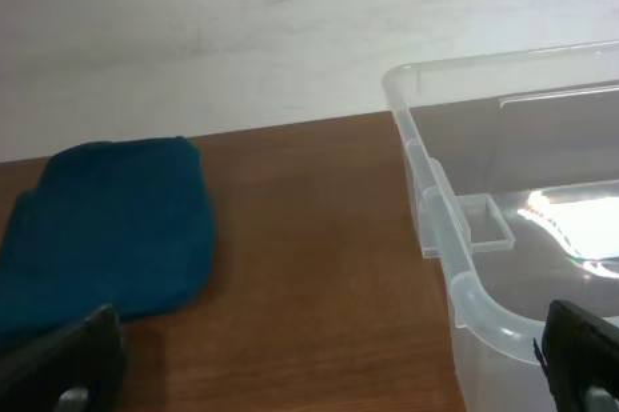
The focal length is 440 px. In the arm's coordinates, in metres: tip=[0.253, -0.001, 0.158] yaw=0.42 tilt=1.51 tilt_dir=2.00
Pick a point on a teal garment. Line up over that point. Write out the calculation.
Teal garment: at (110, 238)
Spot straight below the gripper: below the image
Error right in the image ≈ -0.206 m
Error up in the image ≈ 0.221 m
Image right, in the arm's axes = (cos(yaw), sin(yaw)) = (cos(0.42), sin(0.42)) = (0.913, 0.408)
Image up, in the arm's axes = (-sin(yaw), cos(yaw)) = (-0.408, 0.913)
Move = error right × image right + error up × image up = -0.206 × (0.913, 0.408) + 0.221 × (-0.408, 0.913) = (-0.278, 0.118) m
Target = tip + move = (0.253, -0.001) + (-0.278, 0.118) = (-0.025, 0.117) m
Length of the move = √((-0.278)² + 0.118²) = 0.302 m
Lined up before the move (within 0.02 m)? 0.302 ≥ 0.02, so no
